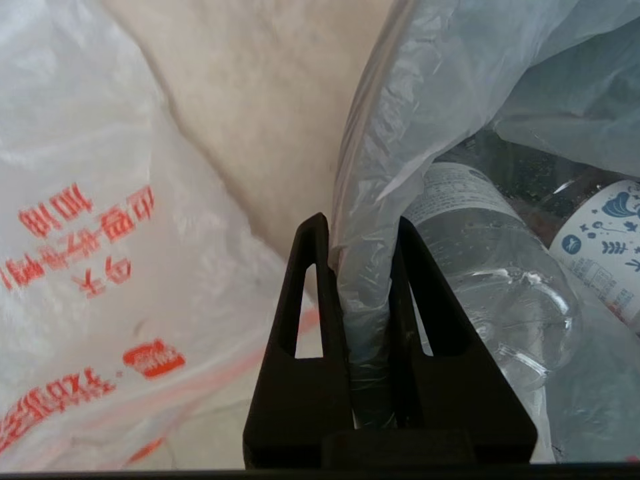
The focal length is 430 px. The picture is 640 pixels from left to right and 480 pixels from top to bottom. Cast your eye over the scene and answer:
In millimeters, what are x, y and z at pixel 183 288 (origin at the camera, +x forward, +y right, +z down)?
(332, -104, 36)

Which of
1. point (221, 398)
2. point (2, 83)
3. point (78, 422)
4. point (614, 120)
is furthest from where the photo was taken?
point (221, 398)

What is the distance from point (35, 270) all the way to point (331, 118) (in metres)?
0.272

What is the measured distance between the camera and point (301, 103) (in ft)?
1.305

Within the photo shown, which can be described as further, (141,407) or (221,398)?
(221,398)

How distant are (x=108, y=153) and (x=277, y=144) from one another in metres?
0.140

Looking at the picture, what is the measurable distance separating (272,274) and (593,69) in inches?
9.24

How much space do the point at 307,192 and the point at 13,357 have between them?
0.272m

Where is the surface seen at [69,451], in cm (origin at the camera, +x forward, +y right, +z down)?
(37.8, -21.9, 18.5)

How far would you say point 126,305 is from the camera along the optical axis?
336 mm

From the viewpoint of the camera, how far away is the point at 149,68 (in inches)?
15.07

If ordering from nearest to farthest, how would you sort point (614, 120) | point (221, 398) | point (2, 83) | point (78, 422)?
point (614, 120) → point (2, 83) → point (78, 422) → point (221, 398)

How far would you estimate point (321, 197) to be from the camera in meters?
0.391

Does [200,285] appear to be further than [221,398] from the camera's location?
No

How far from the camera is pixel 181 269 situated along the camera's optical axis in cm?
33.4

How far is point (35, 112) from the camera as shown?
1.062 ft

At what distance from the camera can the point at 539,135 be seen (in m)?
0.222

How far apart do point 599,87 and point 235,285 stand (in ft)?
0.838

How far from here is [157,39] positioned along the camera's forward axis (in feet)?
1.266

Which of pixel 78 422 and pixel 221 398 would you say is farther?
pixel 221 398

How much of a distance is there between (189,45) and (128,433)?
35.1 cm

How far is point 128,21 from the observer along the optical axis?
37.9 cm

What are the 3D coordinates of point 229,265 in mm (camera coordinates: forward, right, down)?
(330, -68, 18)
